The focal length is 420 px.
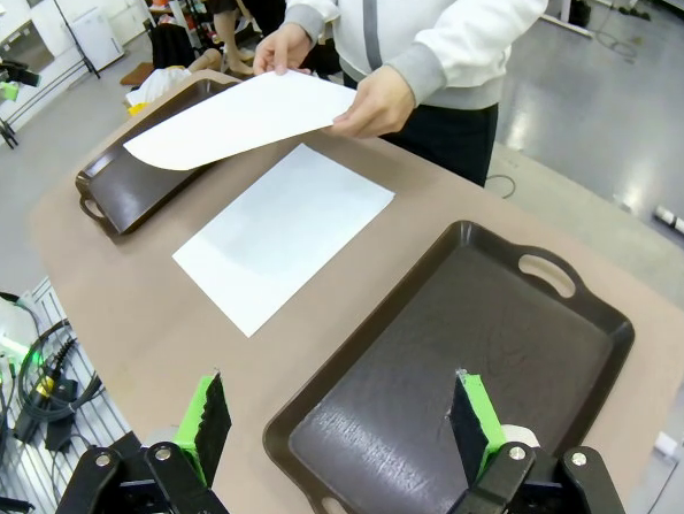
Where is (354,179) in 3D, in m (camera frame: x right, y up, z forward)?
(0.020, 0.123, 0.654)

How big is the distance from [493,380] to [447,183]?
311 millimetres

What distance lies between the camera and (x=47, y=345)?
73.6cm

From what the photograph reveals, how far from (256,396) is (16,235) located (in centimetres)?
269.0

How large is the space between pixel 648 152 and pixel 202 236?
2235mm

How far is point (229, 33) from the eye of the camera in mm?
2232

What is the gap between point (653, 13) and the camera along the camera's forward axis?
8.724 ft

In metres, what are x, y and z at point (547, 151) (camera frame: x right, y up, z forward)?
(1.013, 0.523, 1.826)

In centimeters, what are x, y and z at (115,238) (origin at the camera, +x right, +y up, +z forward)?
(-41.2, 3.5, 67.7)

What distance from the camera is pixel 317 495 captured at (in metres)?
0.387

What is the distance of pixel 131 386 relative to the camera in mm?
511

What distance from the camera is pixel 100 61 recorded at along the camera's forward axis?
3226 mm

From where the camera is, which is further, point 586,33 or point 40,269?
point 586,33

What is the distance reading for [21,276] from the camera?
1937 millimetres

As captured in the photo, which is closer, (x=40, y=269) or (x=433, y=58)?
(x=433, y=58)

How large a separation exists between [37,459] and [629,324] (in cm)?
103.0

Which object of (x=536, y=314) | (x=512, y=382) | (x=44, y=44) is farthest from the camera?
(x=44, y=44)

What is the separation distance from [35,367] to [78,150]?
2483 millimetres

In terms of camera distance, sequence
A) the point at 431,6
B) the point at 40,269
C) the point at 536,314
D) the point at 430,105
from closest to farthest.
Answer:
1. the point at 536,314
2. the point at 431,6
3. the point at 430,105
4. the point at 40,269

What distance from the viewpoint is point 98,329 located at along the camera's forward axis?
0.573 metres

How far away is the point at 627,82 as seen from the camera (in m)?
2.072

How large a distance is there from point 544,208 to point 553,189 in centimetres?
13.6

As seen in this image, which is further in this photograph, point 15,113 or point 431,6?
point 15,113
